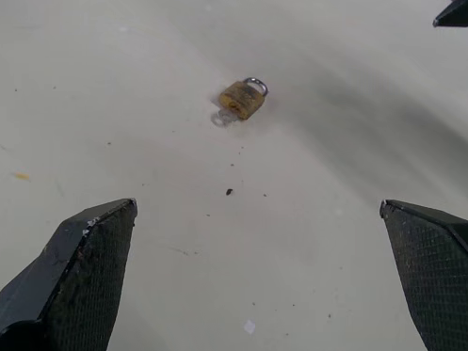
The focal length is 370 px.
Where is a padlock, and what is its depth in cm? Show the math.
Pixel: (243, 99)
Edge pixels: (232, 85), (257, 109)
Span in the image = sqrt((257 - 232)**2 + (109 - 85)**2) = 35 px
True span ~ 2.3 cm
Depth = focal length * true span / span in the image = 370 * 2.3 / 35 = 24.3 cm
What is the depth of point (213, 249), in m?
0.171
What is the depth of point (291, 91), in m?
0.270
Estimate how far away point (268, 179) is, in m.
0.213
